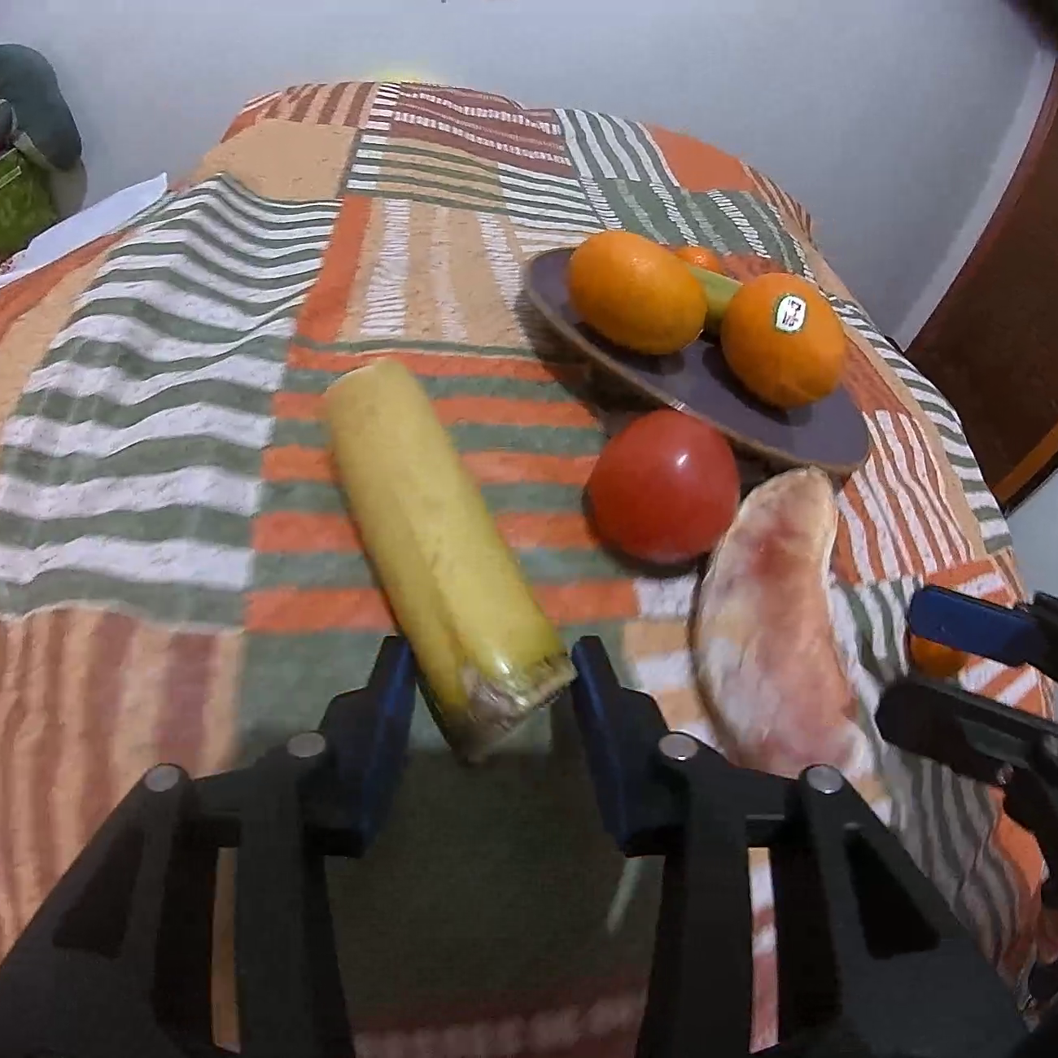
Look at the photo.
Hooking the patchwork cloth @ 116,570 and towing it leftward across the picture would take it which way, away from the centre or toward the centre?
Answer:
away from the centre
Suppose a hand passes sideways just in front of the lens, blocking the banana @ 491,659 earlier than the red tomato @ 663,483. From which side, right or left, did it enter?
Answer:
left
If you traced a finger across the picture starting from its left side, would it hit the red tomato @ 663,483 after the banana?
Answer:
yes
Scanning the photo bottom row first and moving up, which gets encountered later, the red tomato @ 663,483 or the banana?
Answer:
the red tomato
